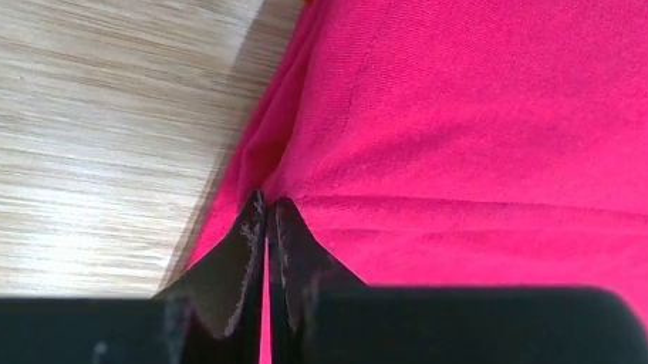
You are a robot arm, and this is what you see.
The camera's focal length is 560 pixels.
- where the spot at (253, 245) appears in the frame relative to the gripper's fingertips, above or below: below
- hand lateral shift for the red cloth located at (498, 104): 65 mm to the right
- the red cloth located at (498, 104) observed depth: 160 mm
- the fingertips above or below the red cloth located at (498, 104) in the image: below
